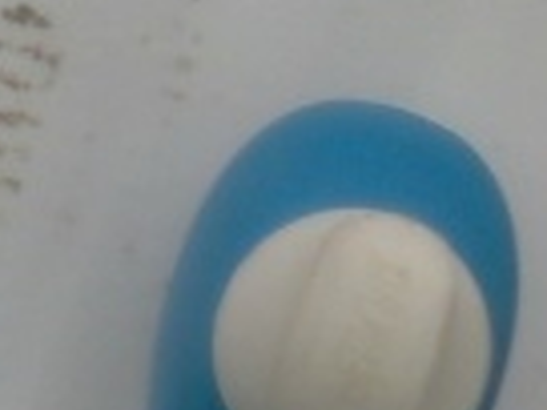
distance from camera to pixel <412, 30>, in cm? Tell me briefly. The camera sees pixel <412, 30> at a depth of 29.5 cm.
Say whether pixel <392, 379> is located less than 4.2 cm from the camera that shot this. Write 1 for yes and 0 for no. 0
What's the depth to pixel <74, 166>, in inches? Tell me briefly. From where the picture was taken, pixel <74, 166> is about 11.5 in away.
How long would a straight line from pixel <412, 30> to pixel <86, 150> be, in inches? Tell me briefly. Pixel <412, 30> and pixel <86, 150> sit about 4.5 in from each other.
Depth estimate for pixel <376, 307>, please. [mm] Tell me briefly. In this image, the depth of pixel <376, 307> is roughly 94 mm.
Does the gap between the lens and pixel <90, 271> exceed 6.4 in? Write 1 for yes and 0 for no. 1
